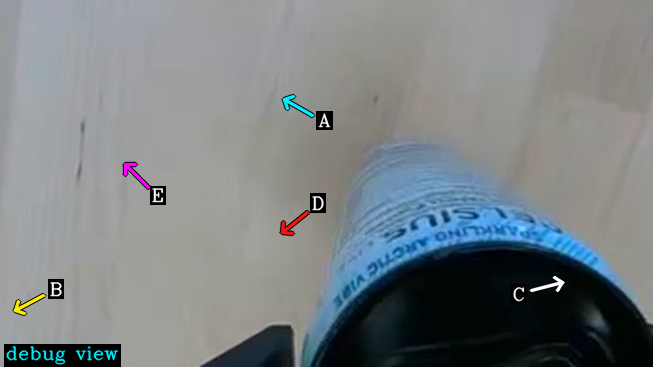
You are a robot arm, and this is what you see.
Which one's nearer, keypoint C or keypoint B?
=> keypoint C
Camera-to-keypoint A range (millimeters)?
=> 233
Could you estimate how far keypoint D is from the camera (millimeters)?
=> 241
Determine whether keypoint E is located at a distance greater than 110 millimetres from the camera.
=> yes
